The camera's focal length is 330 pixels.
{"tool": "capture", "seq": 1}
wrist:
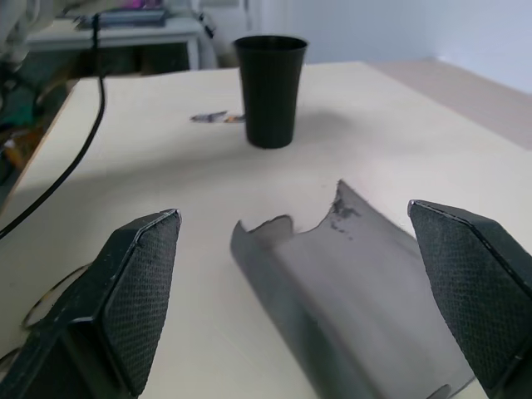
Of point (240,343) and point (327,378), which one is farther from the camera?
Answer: point (240,343)
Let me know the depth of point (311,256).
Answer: around 0.257 metres
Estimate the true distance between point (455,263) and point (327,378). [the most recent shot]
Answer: around 0.129 metres
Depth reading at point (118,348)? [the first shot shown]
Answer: around 0.061 metres
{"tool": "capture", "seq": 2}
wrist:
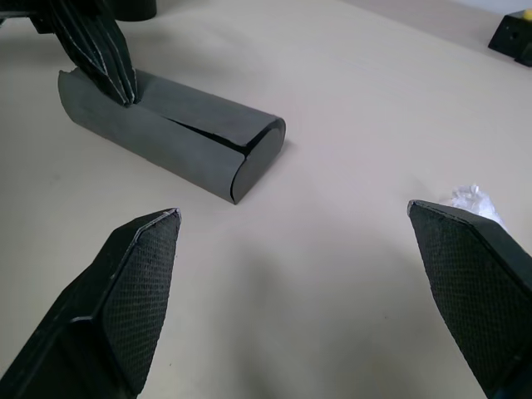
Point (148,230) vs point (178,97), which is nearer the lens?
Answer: point (148,230)
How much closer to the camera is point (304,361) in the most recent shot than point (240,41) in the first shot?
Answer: 0.240 metres
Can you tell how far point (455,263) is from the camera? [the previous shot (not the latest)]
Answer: around 0.078 metres
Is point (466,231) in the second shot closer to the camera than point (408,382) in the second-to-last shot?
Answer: yes
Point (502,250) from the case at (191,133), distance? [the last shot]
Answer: around 0.178 metres
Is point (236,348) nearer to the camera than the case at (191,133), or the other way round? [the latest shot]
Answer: point (236,348)
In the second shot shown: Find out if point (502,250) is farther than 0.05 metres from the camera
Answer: yes
